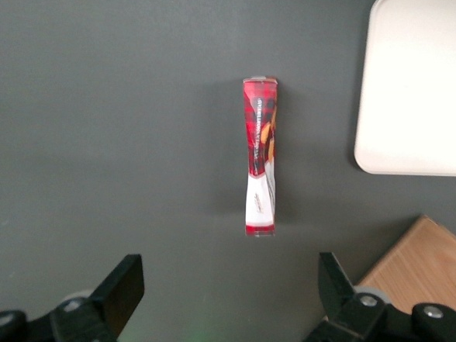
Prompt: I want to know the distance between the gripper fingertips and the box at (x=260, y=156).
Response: 22.6 centimeters

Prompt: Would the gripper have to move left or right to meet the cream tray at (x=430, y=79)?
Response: right

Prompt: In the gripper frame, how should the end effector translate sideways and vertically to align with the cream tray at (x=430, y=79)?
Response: right: 28.6 centimeters and up: 12.4 centimeters

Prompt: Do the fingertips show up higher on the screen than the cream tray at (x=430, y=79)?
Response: no

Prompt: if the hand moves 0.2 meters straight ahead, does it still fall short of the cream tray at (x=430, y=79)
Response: yes

